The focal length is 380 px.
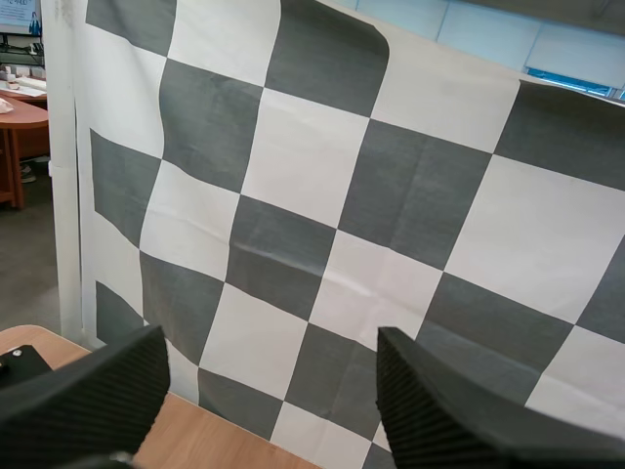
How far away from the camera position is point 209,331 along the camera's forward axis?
0.642 m

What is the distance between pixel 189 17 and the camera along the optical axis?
50.3cm

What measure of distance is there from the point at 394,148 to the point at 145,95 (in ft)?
1.228

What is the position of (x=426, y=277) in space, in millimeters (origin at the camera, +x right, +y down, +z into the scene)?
(145, 52, 493)

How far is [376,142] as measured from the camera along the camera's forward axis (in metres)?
0.469

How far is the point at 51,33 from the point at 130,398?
0.699m

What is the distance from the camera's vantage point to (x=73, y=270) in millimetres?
783

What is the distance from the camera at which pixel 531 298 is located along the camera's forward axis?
44.7 centimetres

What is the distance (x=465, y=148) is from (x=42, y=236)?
227.3 centimetres

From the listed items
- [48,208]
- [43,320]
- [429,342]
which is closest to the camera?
[429,342]

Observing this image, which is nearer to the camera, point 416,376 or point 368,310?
point 416,376

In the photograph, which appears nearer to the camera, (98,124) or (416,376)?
(416,376)

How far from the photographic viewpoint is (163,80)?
1.777ft

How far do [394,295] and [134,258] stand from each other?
0.459 m

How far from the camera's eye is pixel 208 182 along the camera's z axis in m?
0.569

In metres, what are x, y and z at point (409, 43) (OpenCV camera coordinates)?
(0.108, -0.223, 0.429)

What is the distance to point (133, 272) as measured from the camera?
2.249 ft

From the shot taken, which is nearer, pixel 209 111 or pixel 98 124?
pixel 209 111

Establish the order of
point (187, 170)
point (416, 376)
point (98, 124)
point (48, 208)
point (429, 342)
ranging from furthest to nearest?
1. point (48, 208)
2. point (98, 124)
3. point (187, 170)
4. point (429, 342)
5. point (416, 376)

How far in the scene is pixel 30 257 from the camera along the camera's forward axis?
1.867 m

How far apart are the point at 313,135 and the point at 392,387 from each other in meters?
0.434

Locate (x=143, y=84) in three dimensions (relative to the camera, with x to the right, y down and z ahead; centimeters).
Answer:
(-25.4, -22.7, 55.4)

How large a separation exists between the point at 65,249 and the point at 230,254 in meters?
0.406
